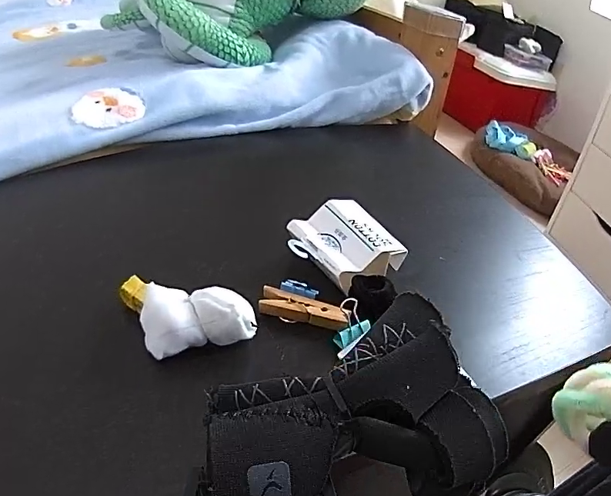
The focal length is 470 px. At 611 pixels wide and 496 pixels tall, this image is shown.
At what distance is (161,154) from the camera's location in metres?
0.487

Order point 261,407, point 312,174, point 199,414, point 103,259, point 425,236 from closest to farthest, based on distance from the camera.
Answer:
1. point 261,407
2. point 199,414
3. point 103,259
4. point 425,236
5. point 312,174

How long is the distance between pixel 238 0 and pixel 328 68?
15.2 cm

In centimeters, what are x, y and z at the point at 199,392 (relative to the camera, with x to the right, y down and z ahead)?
(-6.2, 8.4, 26.3)

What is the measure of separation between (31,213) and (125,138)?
0.457 ft

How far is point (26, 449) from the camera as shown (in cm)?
21.4

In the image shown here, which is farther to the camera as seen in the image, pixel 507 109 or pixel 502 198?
pixel 507 109

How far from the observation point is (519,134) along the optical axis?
57.18 inches

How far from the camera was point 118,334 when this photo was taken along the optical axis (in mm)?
289

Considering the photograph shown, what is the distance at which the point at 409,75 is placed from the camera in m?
0.578

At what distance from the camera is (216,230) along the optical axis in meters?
0.387

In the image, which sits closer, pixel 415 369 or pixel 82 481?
pixel 415 369

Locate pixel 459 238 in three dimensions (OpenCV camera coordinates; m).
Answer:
(0.143, -0.014, 0.427)

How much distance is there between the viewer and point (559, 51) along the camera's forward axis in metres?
1.547

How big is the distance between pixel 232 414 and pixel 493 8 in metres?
1.886

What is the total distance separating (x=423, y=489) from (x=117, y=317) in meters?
0.249

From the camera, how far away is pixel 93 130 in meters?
0.469
